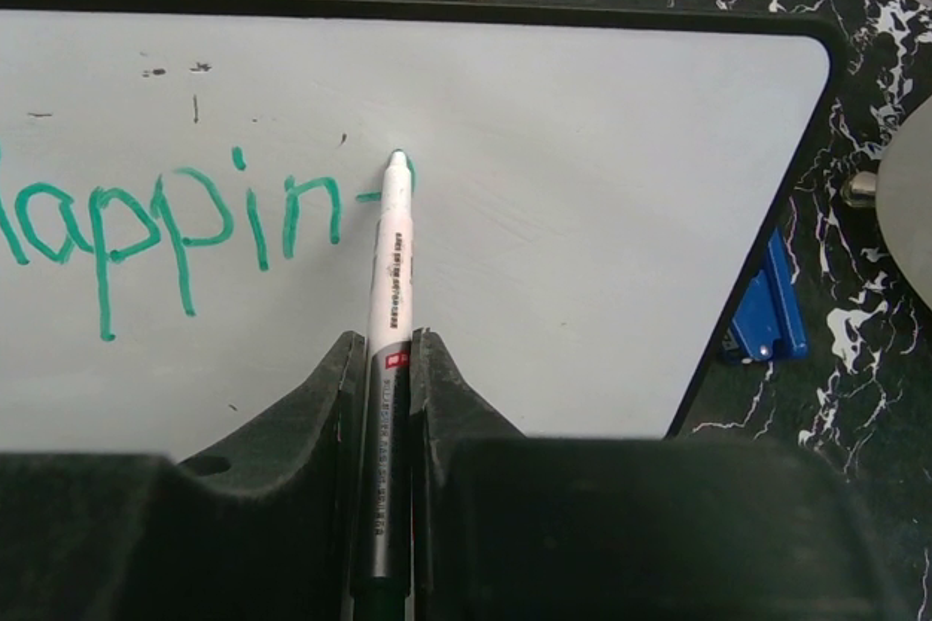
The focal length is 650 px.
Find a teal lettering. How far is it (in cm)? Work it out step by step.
Location: (37, 188)
Edge pixels: (35, 184), (64, 261)
Apparent size = √((64 - 35)² + (261 - 184)²) = 82 px
Actual size ≈ 2.5 cm
Distance from the camera = focal length · actual size / apparent size = 650 · 2.5 / 82 = 19.8 cm
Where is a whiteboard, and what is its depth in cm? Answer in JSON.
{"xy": [125, 128], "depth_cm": 17.6}
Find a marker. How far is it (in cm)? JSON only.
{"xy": [383, 520], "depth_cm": 10.4}
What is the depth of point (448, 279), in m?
0.224
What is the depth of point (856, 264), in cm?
40.9
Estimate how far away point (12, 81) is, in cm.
16.4
